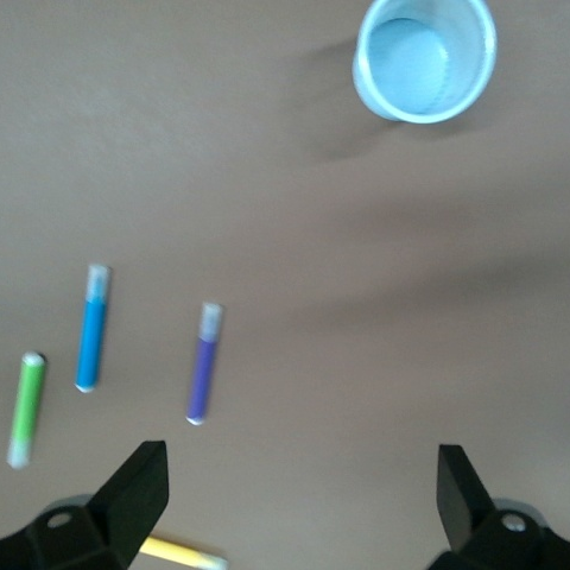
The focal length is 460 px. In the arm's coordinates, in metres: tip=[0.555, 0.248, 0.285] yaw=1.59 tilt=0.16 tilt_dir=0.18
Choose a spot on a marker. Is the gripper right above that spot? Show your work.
Marker: at (99, 278)
Spot straight below the gripper: (315, 266)
Gap right in the image ≈ -0.204 m
Gap up in the image ≈ -0.006 m
Image right, in the arm's axes = (cos(yaw), sin(yaw)) = (cos(1.59), sin(1.59)) = (-0.019, 1.000)
Image up, in the arm's axes = (-sin(yaw), cos(yaw)) = (-1.000, -0.019)
Move = gap right × image right + gap up × image up = -0.204 × (-0.019, 1.000) + (-0.006) × (-1.000, -0.019) = (0.010, -0.204) m
Goal = tip + move = (0.555, 0.248) + (0.010, -0.204) = (0.565, 0.044) m
Length of the move = √(0.010² + (-0.204)²) = 0.204 m
Lined up (within 0.02 m)? 0.204 ≥ 0.02, so no
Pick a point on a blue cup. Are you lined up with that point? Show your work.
Blue cup: at (425, 52)
Spot straight below the gripper: (315, 266)
Gap right in the image ≈ 0.097 m
Gap up in the image ≈ 0.187 m
Image right, in the arm's axes = (cos(yaw), sin(yaw)) = (cos(1.59), sin(1.59)) = (-0.019, 1.000)
Image up, in the arm's axes = (-sin(yaw), cos(yaw)) = (-1.000, -0.019)
Move = gap right × image right + gap up × image up = 0.097 × (-0.019, 1.000) + 0.187 × (-1.000, -0.019) = (-0.189, 0.093) m
Goal = tip + move = (0.555, 0.248) + (-0.189, 0.093) = (0.366, 0.341) m
Length of the move = √((-0.189)² + 0.093²) = 0.211 m
Lined up (within 0.02 m)? 0.211 ≥ 0.02, so no
